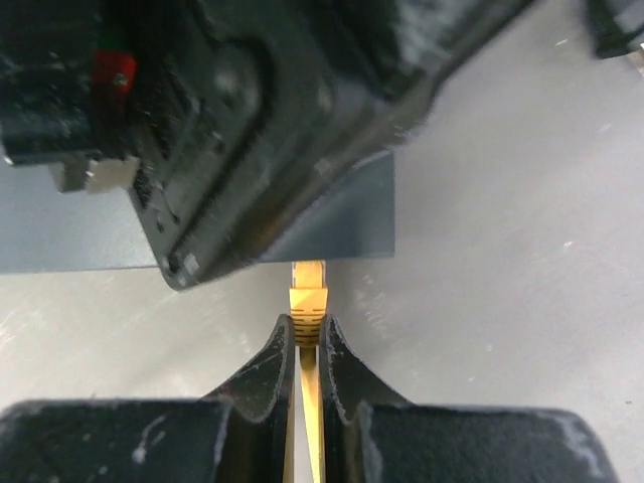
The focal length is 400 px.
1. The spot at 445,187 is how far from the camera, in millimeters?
153 millimeters
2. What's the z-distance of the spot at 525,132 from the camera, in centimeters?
14.9 centimeters
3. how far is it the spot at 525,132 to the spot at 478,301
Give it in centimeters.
7.0 centimeters
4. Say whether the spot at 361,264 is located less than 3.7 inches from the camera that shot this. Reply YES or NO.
NO
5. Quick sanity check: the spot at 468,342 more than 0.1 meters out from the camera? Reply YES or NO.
YES
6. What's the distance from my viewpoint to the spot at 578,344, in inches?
6.7 inches
